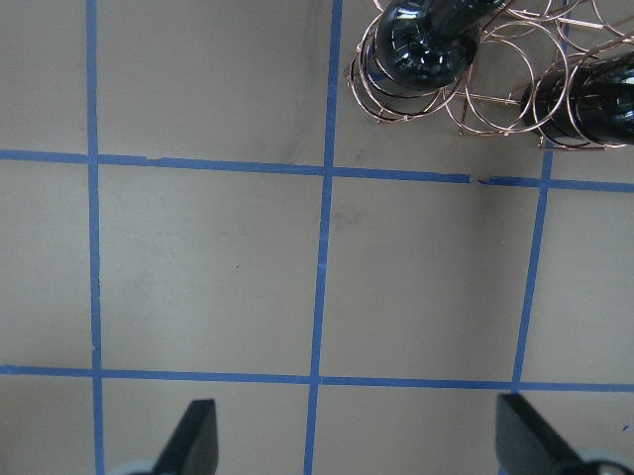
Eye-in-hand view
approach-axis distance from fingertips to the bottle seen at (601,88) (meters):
0.20
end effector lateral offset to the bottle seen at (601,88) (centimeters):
20 right
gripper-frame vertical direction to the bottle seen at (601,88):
up
